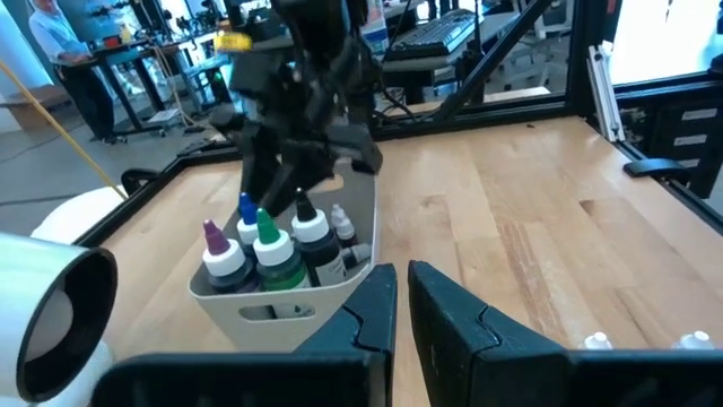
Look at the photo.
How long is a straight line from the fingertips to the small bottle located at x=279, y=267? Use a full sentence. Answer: From the end effector fingertips to the small bottle located at x=279, y=267 it is 0.177 m.
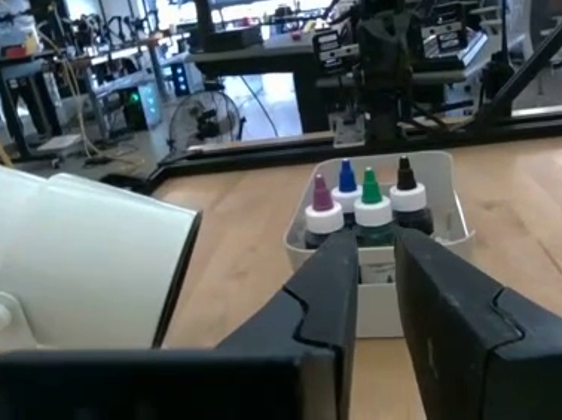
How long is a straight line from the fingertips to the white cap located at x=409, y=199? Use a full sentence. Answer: From the end effector fingertips to the white cap located at x=409, y=199 it is 0.263 m.
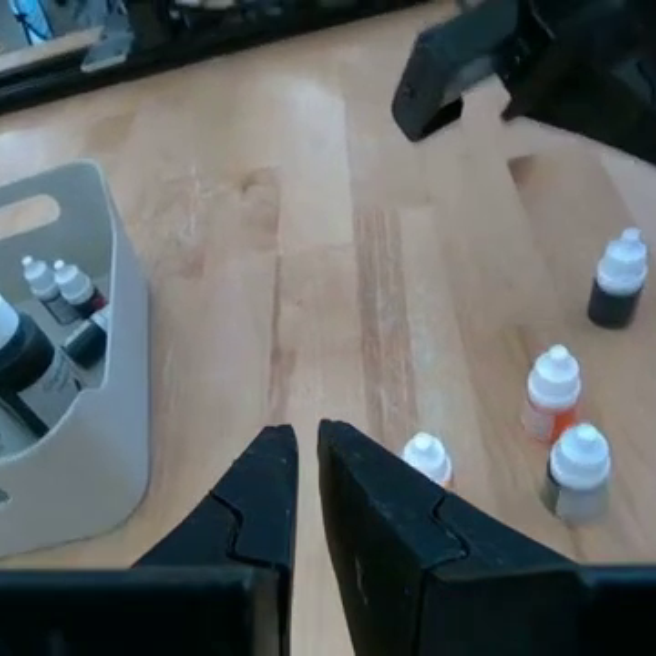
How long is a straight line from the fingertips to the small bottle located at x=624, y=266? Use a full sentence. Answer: From the end effector fingertips to the small bottle located at x=624, y=266 it is 0.201 m.
